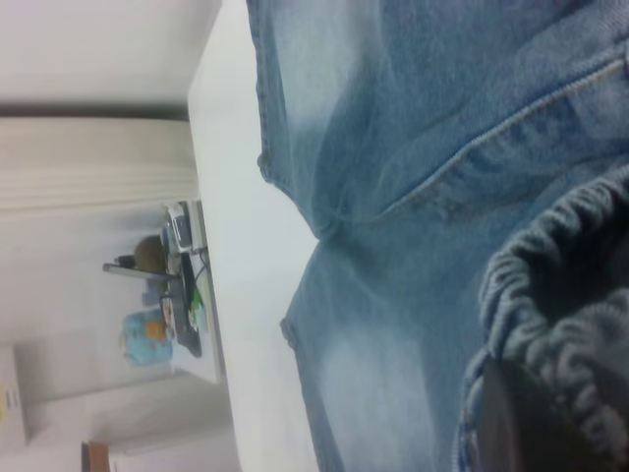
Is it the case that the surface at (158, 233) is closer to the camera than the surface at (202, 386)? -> Yep
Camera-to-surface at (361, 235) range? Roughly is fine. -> 32 cm
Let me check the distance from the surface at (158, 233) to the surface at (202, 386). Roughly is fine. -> 92 cm
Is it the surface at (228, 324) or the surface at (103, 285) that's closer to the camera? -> The surface at (228, 324)
